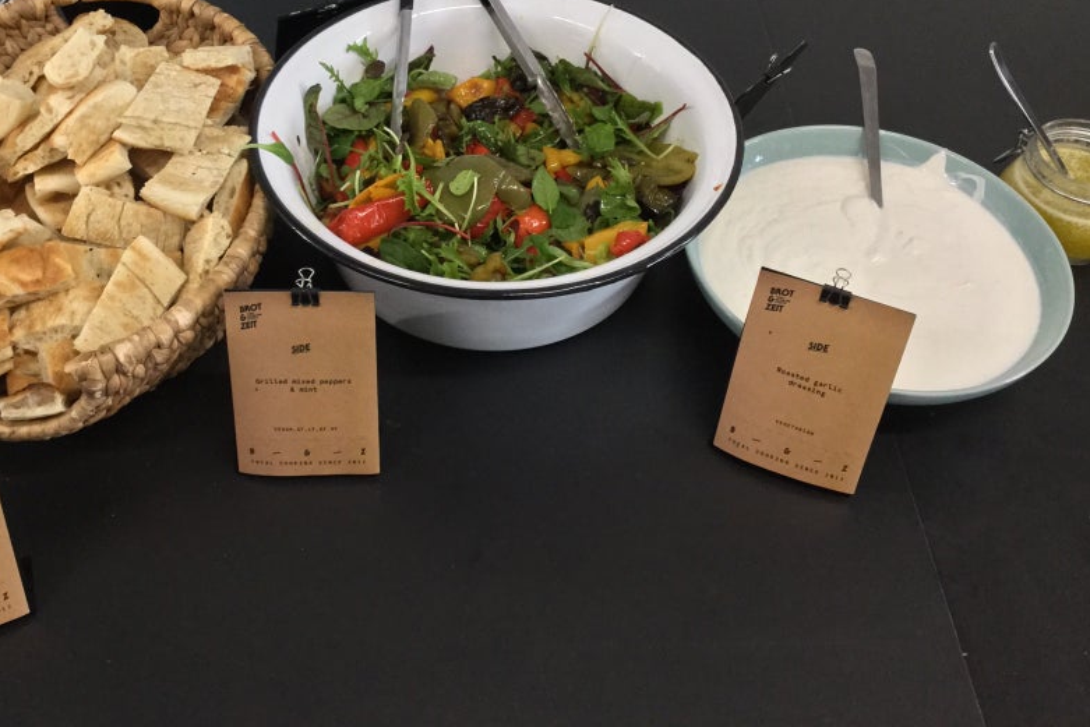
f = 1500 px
Q1. Work out how far the serving spoon in dressing @ (870, 122) is from the camera's viewpoint. (in mm) Number only.
A1. 1155

Q2. What would a ruler say the light blue bowl @ (960, 175) is, lengthwise? (in mm) Number only.
A2. 274

Q3. How much distance separates the camera from the light blue bowl @ (960, 175)? (in mm) Number only.
A3. 1153

Q4. The serving spoon in dressing @ (870, 122) to the light blue bowl @ (960, 175), how far? (in mm) Number only.
A4. 80

